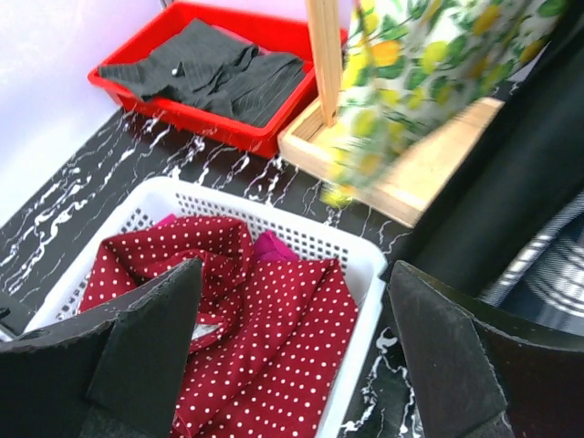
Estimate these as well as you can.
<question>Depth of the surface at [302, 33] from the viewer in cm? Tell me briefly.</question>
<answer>Around 69.1 centimeters.</answer>
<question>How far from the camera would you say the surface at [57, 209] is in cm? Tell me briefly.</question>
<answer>Close to 62.9 centimeters.</answer>
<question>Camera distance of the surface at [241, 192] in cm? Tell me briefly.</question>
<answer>Close to 58.6 centimeters.</answer>
